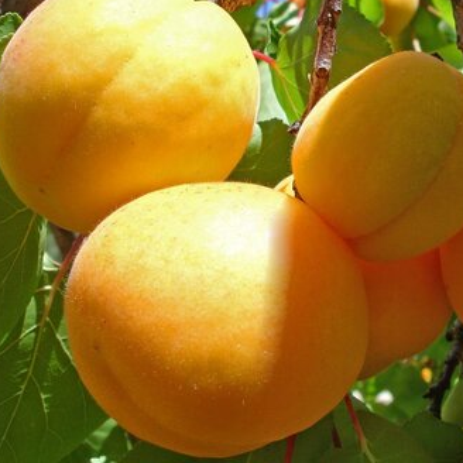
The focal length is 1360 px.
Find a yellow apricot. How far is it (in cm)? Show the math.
Pixel: (215, 318)
Edges: (65, 307), (367, 329)
Size in the image = sqrt((367 - 65)^2 + (329 - 307)^2) = 303 px
True size ≈ 4.8 cm
Depth = focal length * true size / size in the image = 1360 * 4.8 / 303 = 21.5 cm
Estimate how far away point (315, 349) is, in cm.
21.7
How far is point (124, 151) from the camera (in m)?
0.23
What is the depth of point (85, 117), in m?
0.23
